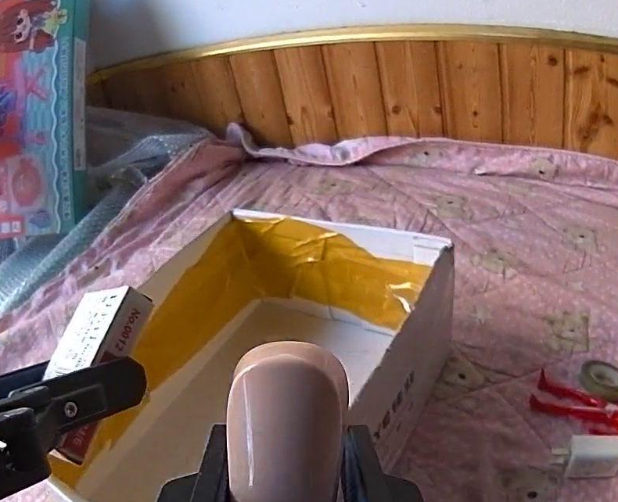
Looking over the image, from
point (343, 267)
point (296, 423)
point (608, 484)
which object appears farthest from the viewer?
point (343, 267)

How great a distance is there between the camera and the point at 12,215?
781 mm

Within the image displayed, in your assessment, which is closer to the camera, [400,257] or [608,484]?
[608,484]

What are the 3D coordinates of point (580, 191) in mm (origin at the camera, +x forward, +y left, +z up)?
(603, -382, 95)

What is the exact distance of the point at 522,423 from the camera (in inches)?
13.72

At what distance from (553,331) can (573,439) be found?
14.6cm

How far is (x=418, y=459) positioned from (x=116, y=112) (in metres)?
0.816

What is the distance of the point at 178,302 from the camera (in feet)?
1.422

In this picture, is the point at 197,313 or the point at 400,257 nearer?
the point at 400,257

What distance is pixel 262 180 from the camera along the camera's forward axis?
2.565 ft

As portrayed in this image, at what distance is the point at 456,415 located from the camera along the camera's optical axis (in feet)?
1.215

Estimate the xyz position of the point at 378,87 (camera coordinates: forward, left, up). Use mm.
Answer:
(714, -107, 255)

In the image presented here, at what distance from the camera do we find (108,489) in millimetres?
357

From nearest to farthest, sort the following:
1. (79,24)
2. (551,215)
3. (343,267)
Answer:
(343,267)
(551,215)
(79,24)

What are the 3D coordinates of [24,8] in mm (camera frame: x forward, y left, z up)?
(715, 520, 480)

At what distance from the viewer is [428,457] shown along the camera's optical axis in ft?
1.121

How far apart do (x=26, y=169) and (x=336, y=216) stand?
57.3 centimetres

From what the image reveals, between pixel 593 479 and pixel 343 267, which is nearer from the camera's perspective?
pixel 593 479

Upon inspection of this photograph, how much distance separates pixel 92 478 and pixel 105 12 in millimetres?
910

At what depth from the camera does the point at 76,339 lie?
174 mm

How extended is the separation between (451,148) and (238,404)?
670 millimetres

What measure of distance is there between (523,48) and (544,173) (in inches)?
7.02

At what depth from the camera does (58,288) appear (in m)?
0.649
